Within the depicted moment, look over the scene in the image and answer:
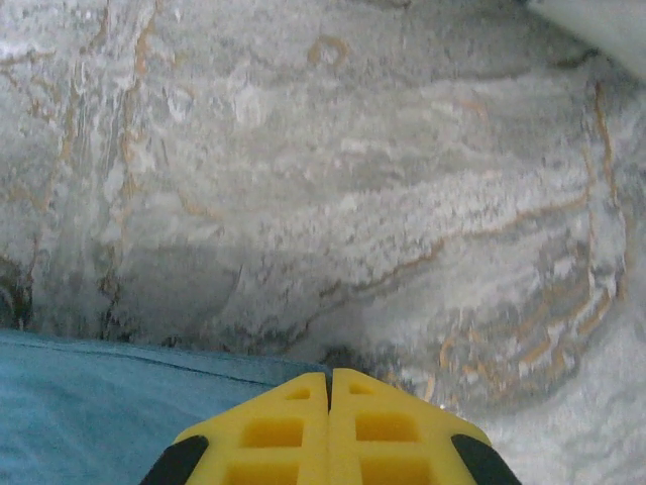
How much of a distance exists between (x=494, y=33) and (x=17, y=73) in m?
0.19

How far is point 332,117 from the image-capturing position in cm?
15.0

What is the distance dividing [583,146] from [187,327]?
0.17m

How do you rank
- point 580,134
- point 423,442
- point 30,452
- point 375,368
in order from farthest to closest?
point 30,452 → point 375,368 → point 580,134 → point 423,442

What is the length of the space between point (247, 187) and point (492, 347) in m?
0.12

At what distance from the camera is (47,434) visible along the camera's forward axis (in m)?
0.18

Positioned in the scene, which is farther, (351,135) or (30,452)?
(30,452)

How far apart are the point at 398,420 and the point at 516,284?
0.10 meters

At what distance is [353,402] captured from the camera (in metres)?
0.07

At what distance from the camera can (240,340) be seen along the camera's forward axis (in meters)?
0.17

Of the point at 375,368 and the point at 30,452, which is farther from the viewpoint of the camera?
the point at 30,452

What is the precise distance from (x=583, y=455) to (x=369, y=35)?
0.606 ft

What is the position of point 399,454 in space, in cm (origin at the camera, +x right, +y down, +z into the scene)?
(1.1, 3.2, 5.9)

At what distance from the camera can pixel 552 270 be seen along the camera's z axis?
0.15 m

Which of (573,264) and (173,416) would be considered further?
(173,416)

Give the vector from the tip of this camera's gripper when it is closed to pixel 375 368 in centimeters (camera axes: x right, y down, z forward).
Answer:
(2.0, 1.7, 7.1)

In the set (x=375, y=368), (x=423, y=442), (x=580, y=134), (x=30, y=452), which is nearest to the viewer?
(x=423, y=442)

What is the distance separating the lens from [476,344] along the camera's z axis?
15.6 cm

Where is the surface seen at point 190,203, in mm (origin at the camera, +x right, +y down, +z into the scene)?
(-56, -16, 164)

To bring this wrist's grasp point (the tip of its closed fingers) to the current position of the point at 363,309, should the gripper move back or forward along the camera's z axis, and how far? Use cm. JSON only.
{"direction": "forward", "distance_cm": 6.7}

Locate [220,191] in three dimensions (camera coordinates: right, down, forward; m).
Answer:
(-0.042, -0.021, 0.161)

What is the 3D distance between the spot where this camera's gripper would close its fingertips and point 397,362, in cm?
7.6

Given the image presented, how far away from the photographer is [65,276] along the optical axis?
0.18 m

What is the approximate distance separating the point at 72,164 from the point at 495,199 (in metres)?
0.17

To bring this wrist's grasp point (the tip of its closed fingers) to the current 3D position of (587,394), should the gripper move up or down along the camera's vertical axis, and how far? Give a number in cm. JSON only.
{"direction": "down", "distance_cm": 2.4}

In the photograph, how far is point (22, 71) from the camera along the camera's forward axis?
16.4 centimetres

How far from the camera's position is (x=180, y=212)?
0.17 metres
